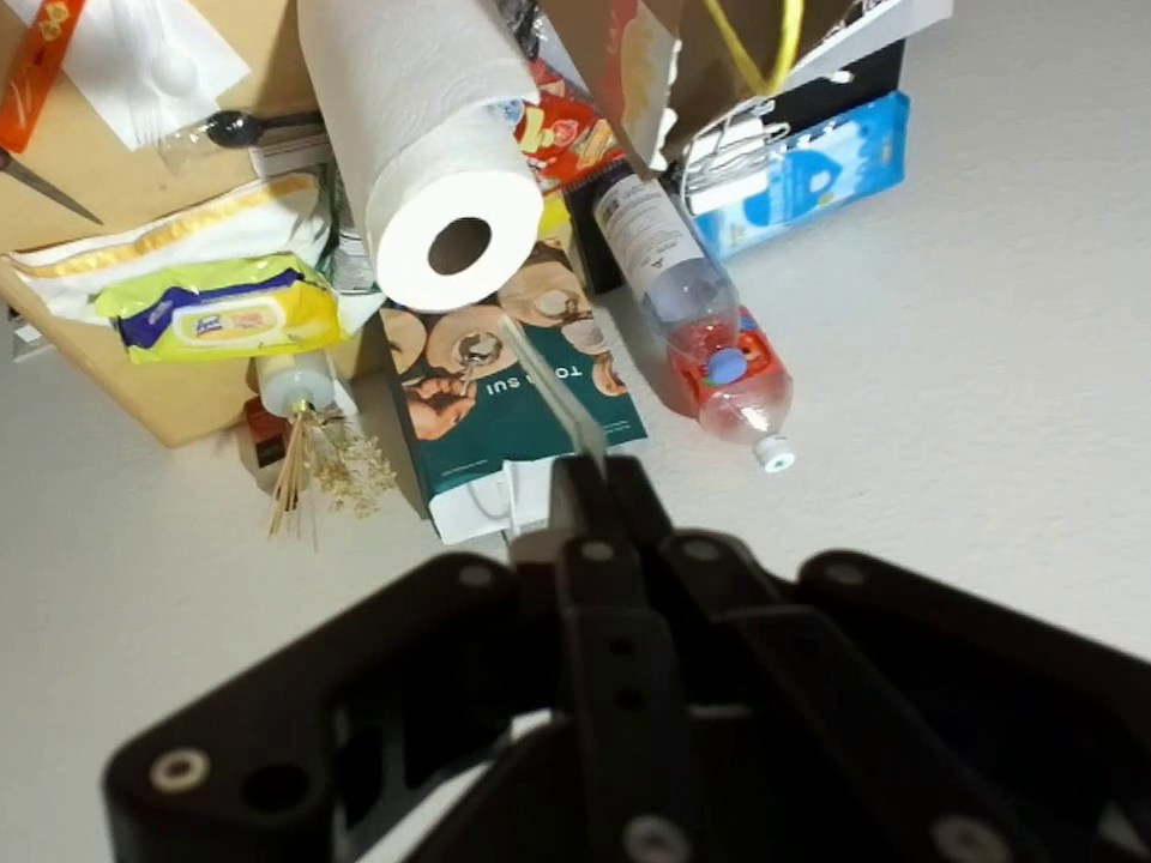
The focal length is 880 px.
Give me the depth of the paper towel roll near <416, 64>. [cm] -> 49.3
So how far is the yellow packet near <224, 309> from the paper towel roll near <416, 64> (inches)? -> 16.2
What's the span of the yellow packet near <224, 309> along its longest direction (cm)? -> 20.6
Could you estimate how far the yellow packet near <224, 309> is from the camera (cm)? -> 84.5
